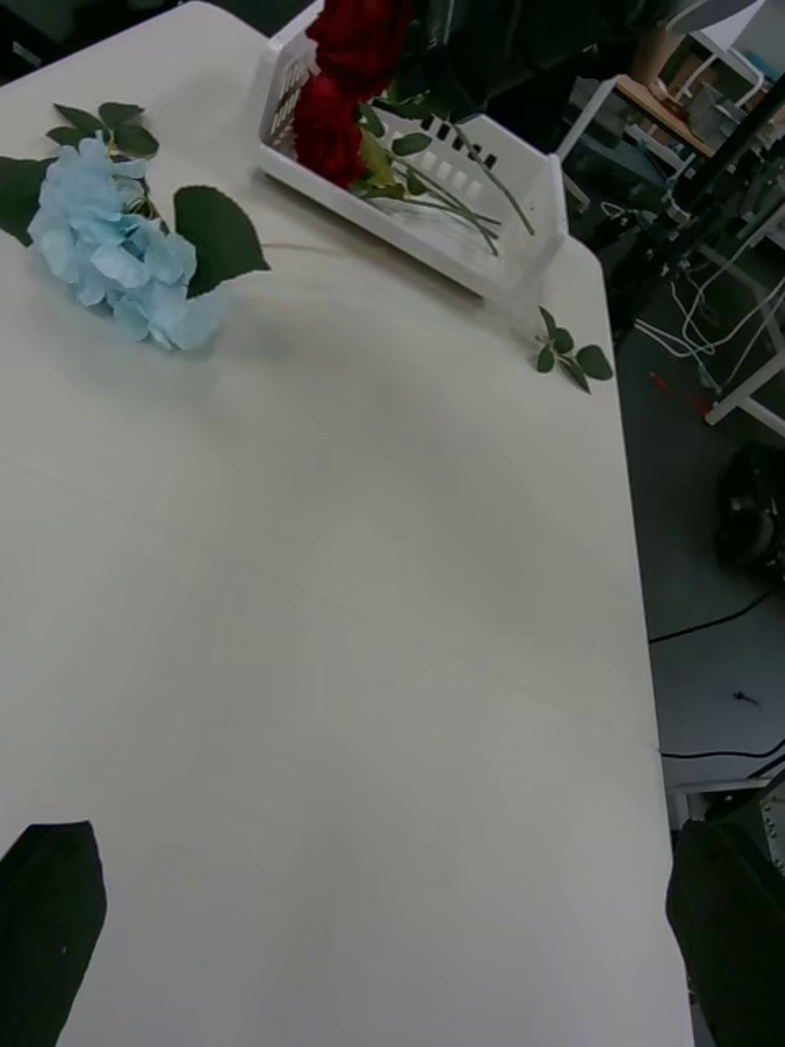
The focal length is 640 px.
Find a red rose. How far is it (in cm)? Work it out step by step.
Location: (363, 49)
Edge pixels: (318, 49), (399, 49)
Size in the image = 399 − 318 = 81 px
Actual size ≈ 6.4 cm
Depth = focal length × actual size / size in the image = 640 × 6.4 / 81 = 50.6 cm
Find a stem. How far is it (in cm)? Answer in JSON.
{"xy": [473, 151], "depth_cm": 86.3}
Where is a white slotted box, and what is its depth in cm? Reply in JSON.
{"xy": [522, 264], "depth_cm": 76.8}
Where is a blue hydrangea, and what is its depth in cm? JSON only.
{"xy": [89, 223], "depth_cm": 43.3}
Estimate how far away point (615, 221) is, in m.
1.16
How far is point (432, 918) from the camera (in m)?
0.35
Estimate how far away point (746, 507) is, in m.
2.22
